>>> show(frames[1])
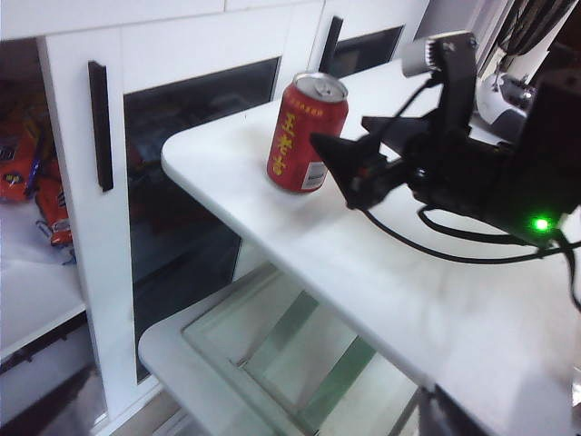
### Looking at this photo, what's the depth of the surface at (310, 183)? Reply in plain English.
The surface at (310, 183) is at a depth of 43 cm.

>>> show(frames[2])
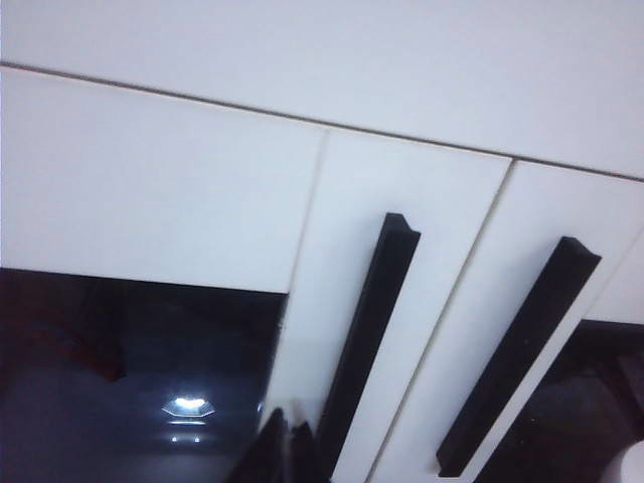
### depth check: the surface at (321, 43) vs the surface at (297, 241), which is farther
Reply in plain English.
Depth comparison of the surface at (321, 43) and the surface at (297, 241): the farther is the surface at (297, 241).

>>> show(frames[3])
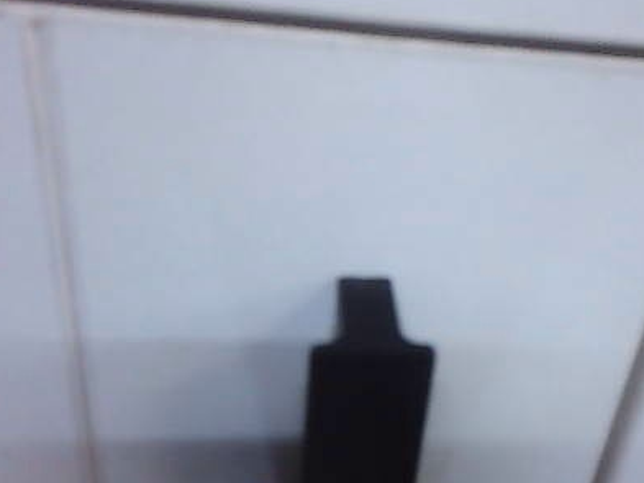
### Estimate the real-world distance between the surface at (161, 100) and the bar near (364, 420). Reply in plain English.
distance from the surface at (161, 100) to the bar near (364, 420) is roughly 4 cm

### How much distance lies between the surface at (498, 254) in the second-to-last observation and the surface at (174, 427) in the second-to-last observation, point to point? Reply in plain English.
The vector from the surface at (498, 254) in the second-to-last observation to the surface at (174, 427) in the second-to-last observation has a length of 16 cm.

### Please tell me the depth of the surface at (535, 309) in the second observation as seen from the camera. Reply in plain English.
The surface at (535, 309) in the second observation has a depth from the camera of 19 cm.

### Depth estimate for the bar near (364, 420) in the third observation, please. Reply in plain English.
The depth of the bar near (364, 420) in the third observation is 8 cm.

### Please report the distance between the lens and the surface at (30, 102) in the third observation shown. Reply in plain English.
Seen from the camera, the surface at (30, 102) in the third observation shown lies at a depth of 7 cm.

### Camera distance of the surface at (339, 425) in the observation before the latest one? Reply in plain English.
In camera coordinates, the surface at (339, 425) in the observation before the latest one has a depth of 21 cm.

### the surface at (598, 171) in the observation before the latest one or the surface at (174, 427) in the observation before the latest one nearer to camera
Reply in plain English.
Comparing the surface at (598, 171) in the observation before the latest one with the surface at (174, 427) in the observation before the latest one, the nearer to the camera is the surface at (598, 171) in the observation before the latest one.

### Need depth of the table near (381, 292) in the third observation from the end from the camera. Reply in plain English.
The z-distance from the camera to the table near (381, 292) in the third observation from the end is 37 cm.

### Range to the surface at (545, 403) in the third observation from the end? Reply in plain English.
The camera sees the surface at (545, 403) in the third observation from the end at a depth of 32 cm.

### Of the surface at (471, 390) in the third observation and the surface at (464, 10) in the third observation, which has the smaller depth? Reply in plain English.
Between the surface at (471, 390) in the third observation and the surface at (464, 10) in the third observation, the one that comes first in depth is the surface at (464, 10) in the third observation.

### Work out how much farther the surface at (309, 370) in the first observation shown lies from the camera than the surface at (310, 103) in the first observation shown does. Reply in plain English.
With the surface at (310, 103) in the first observation shown set to zero depth, the surface at (309, 370) in the first observation shown sits at 34 cm.

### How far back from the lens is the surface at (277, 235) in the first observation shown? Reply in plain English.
Along the camera's viewing axis, the surface at (277, 235) in the first observation shown is 39 cm out.

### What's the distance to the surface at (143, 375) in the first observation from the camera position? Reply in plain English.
Relative to the camera, the surface at (143, 375) in the first observation sits at a depth of 88 cm.

